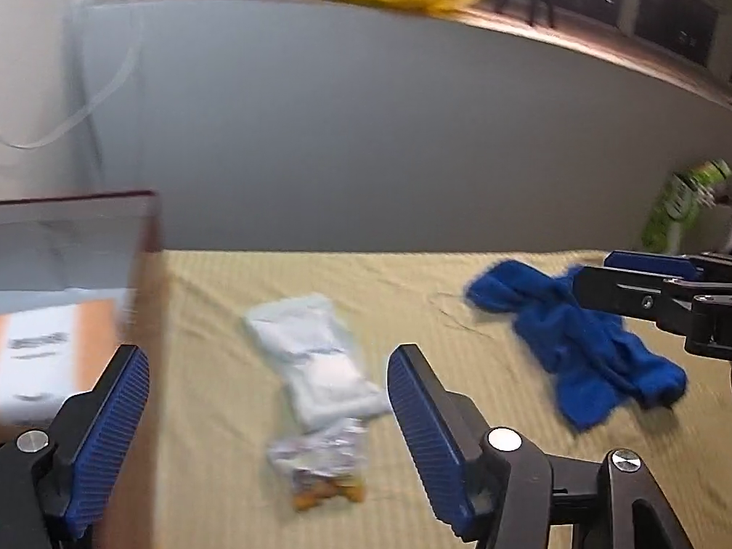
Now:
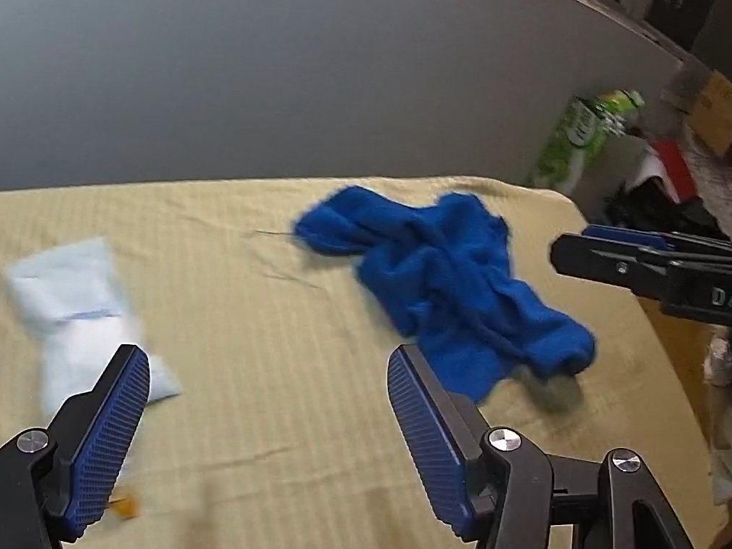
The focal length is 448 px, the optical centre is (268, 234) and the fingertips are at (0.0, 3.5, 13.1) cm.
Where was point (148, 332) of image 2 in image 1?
[368, 364]
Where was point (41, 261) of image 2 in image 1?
[272, 309]
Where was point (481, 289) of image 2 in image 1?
[603, 338]
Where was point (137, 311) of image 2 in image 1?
[356, 350]
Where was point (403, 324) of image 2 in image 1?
[547, 363]
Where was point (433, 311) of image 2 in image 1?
[570, 354]
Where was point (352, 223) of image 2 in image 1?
[509, 288]
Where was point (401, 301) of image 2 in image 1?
[547, 346]
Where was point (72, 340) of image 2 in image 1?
[312, 369]
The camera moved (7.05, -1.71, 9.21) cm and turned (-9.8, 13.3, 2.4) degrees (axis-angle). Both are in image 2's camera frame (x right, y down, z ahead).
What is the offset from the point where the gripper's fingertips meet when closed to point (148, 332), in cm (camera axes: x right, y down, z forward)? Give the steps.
In image 1: (368, 364)
Lens distortion: too large to triangulate
Estimated depth ~ 25.5 cm
Right of the camera ~ -7.1 cm
Down from the camera ~ 5.8 cm
Offset = (right, down, depth) - fingertips = (-7.1, 5.8, 25.5) - (0.0, 3.5, 13.1) = (-7.1, 2.3, 12.4) cm
Between the fingers? no
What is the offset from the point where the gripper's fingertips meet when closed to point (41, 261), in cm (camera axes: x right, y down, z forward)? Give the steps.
In image 1: (272, 309)
Lens distortion: too large to triangulate
Estimated depth ~ 26.7 cm
Right of the camera ~ -14.8 cm
Down from the camera ~ 1.8 cm
Offset = (right, down, depth) - fingertips = (-14.8, 1.8, 26.7) - (0.0, 3.5, 13.1) = (-14.8, -1.7, 13.6) cm
Between the fingers? no
